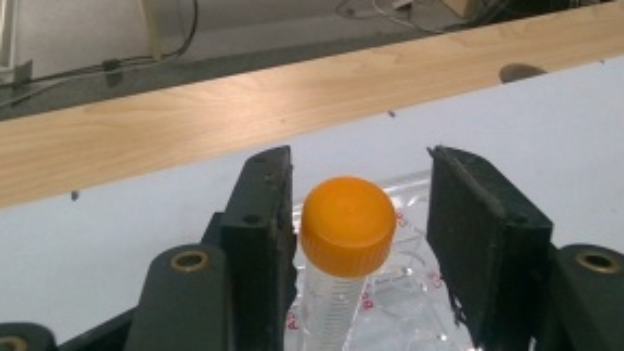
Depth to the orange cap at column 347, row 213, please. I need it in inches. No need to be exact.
4 inches
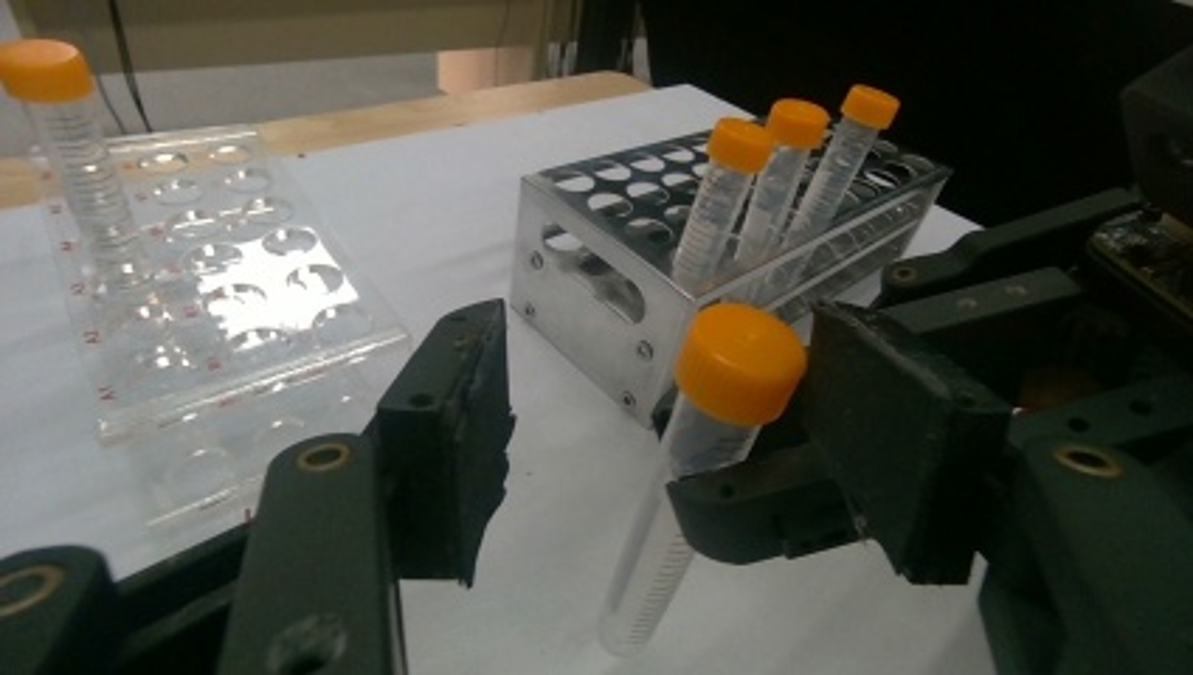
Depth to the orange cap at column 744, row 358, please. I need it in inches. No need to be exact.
4 inches
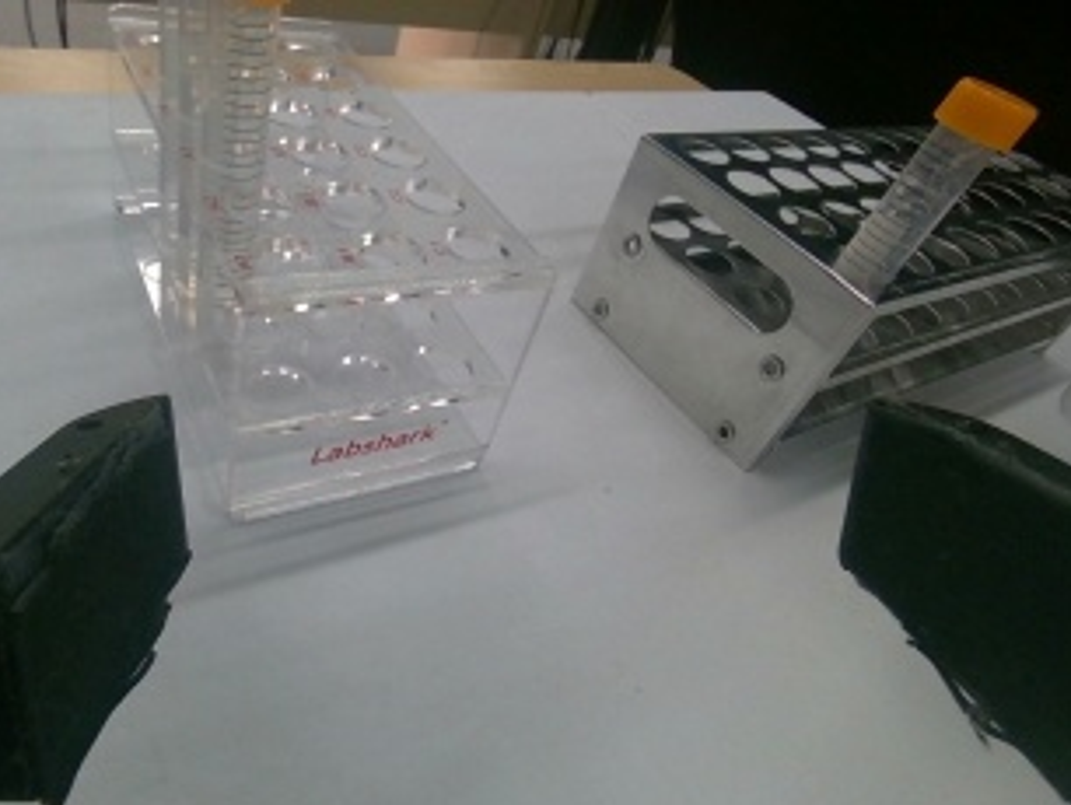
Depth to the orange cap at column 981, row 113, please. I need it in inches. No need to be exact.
8 inches
